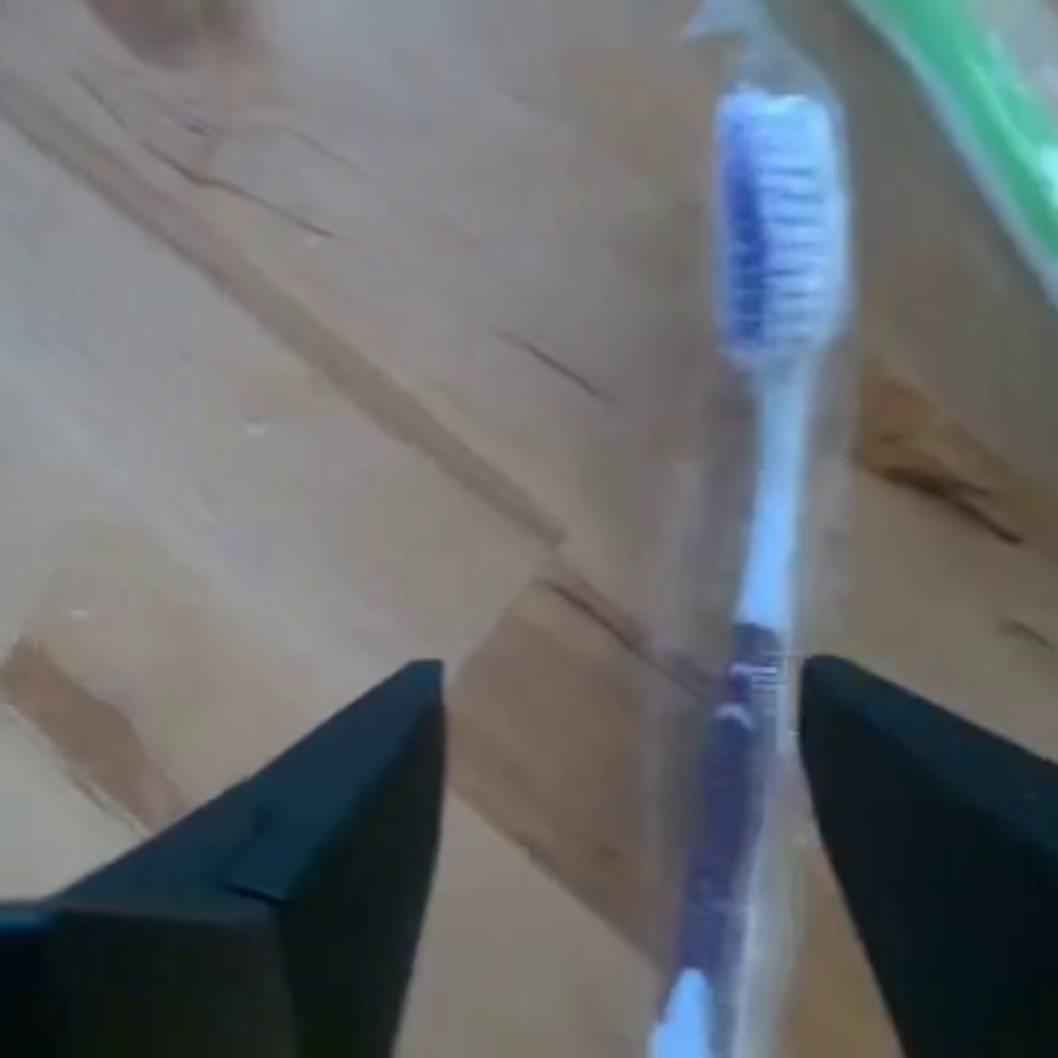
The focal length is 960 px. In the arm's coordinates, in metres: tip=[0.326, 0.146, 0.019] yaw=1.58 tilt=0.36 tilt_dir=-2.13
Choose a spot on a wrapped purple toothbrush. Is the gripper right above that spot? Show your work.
Wrapped purple toothbrush: pixel (768, 559)
Where the gripper would land: (679, 628)
Error right in the image ≈ 0.011 m
Error up in the image ≈ 0.011 m
Image right, in the arm's axes = (cos(yaw), sin(yaw)) = (cos(1.58), sin(1.58)) = (-0.009, 1.000)
Image up, in the arm's axes = (-sin(yaw), cos(yaw)) = (-1.000, -0.009)
Move = error right × image right + error up × image up = 0.011 × (-0.009, 1.000) + 0.011 × (-1.000, -0.009) = (-0.011, 0.011) m
Goal = tip + move = (0.326, 0.146) + (-0.011, 0.011) = (0.315, 0.157) m
Distance to move = √((-0.011)² + 0.011²) = 0.016 m
Lined up (within 0.02 m)? 0.016 < 0.02, so yes
